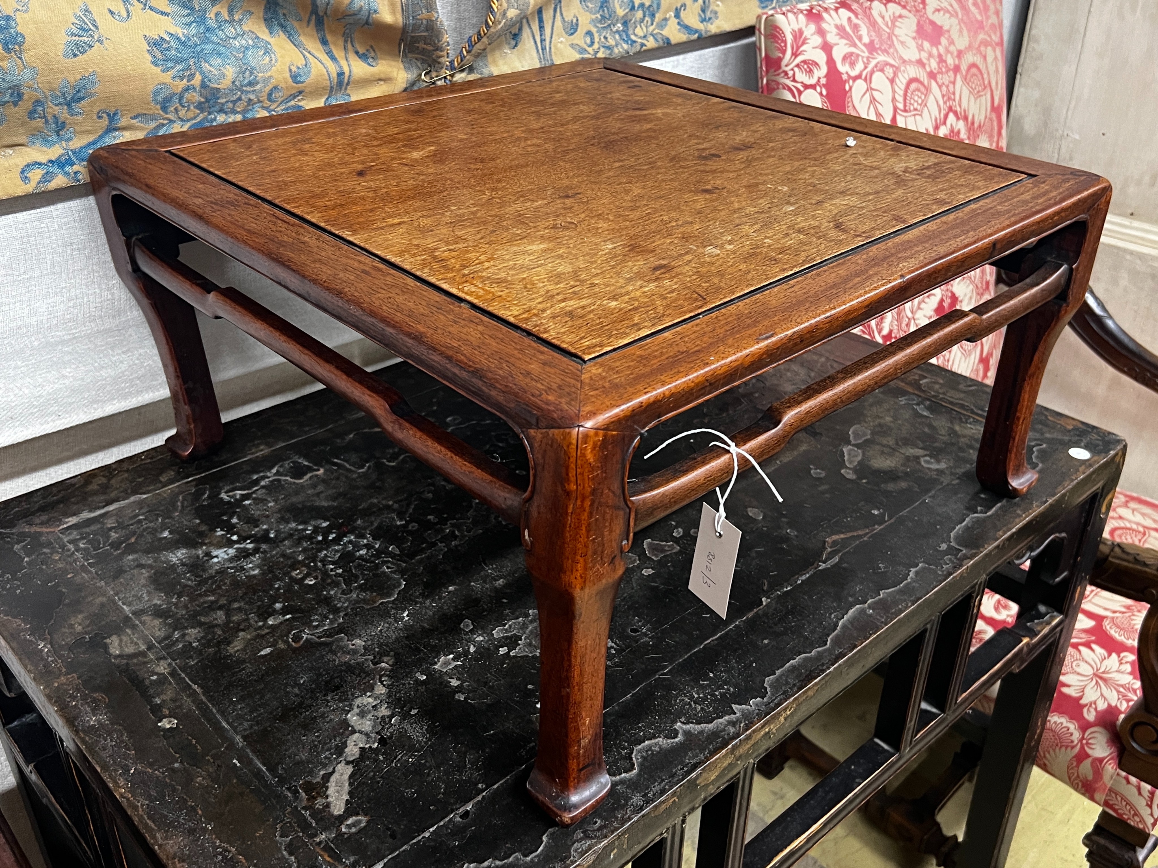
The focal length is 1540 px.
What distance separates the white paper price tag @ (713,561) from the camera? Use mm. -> 934 millimetres
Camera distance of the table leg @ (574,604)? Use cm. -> 81.6 centimetres
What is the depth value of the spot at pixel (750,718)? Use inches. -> 37.6 inches
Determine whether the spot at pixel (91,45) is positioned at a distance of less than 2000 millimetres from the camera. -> Yes
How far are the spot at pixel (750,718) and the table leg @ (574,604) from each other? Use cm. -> 19.7 centimetres
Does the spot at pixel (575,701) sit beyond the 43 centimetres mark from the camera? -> Yes
